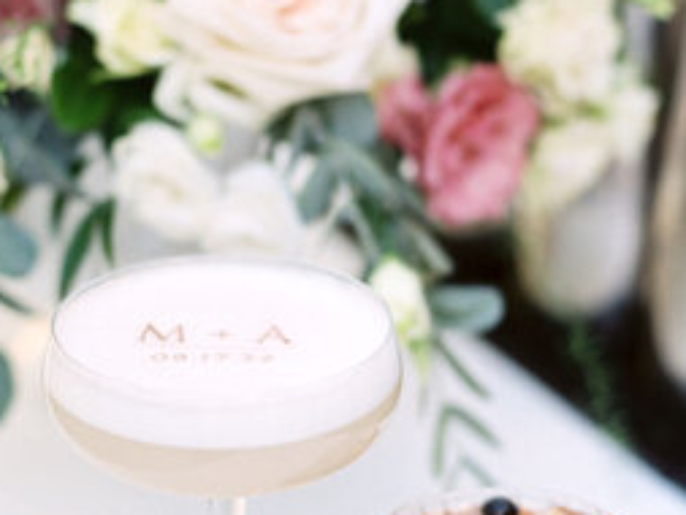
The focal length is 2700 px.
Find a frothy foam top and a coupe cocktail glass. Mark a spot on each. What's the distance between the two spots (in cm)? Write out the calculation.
Frothy foam top: pixel (220, 353), depth ≈ 74.2 cm
Coupe cocktail glass: pixel (226, 440), depth ≈ 71.7 cm
Gap in the image plane ≈ 2.3 cm
Depth gap = 74.2 - 71.7 = 2.5 cm
Total distance = √(gap in the image plane² + depth gap²) = √(2.3² + 2.5²) = 3.4 cm
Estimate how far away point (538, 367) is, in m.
1.062
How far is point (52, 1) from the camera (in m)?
0.911
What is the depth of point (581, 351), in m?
1.044
